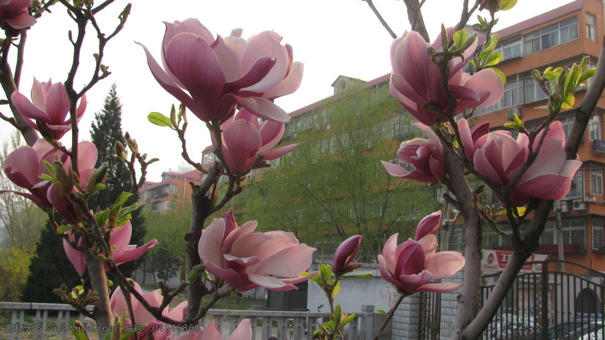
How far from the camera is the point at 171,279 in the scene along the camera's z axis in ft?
101

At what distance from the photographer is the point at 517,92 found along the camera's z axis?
15586 millimetres

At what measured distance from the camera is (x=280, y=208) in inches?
595

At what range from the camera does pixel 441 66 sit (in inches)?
19.6

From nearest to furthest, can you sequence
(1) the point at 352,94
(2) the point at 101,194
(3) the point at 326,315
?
(3) the point at 326,315
(2) the point at 101,194
(1) the point at 352,94

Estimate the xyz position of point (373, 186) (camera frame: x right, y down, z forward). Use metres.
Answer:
(2.13, 0.49, 13.60)

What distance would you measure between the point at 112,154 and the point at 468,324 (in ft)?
43.2

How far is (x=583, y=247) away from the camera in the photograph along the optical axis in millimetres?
14078

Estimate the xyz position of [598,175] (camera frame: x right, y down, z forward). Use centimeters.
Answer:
(949, 17, 1448)

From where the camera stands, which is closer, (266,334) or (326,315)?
(266,334)

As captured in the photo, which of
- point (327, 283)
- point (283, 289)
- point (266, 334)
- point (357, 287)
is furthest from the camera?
point (357, 287)

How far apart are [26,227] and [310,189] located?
11386 millimetres

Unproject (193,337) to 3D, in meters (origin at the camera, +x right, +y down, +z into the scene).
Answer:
(-0.12, 0.18, 0.48)

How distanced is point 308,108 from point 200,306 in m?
22.7

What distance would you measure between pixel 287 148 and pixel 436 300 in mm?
6517

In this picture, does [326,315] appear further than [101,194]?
No

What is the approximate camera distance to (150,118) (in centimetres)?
60

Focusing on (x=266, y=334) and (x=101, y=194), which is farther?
(x=101, y=194)

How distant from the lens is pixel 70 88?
1.78 ft

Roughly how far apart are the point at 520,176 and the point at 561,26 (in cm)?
1756

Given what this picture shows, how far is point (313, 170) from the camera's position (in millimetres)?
14539

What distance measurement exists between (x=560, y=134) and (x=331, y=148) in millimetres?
14227

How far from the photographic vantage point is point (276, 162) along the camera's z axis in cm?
1516
